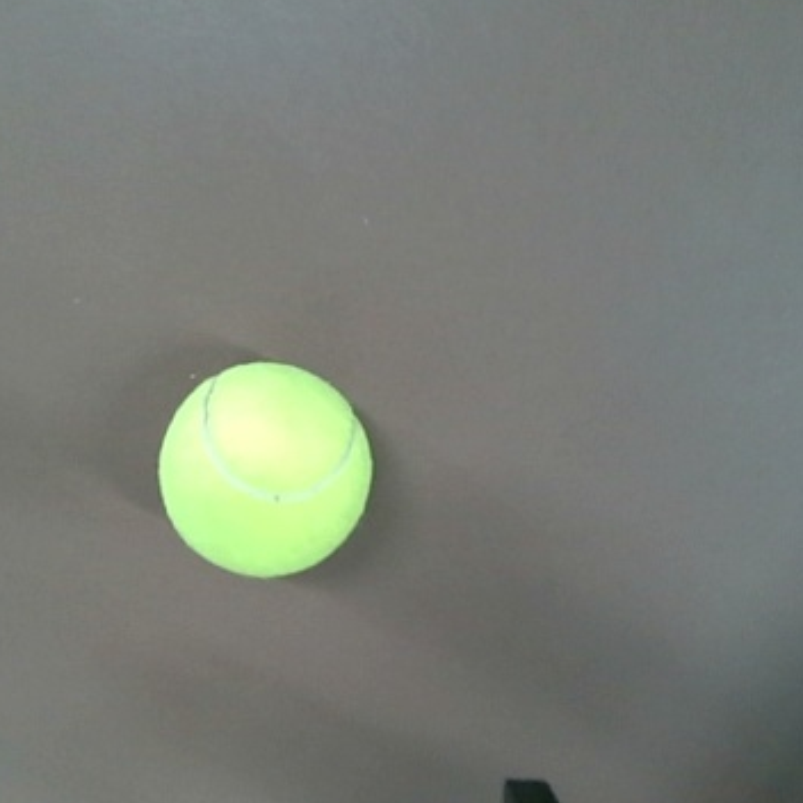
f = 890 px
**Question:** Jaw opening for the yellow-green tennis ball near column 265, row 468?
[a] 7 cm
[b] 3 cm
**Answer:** a

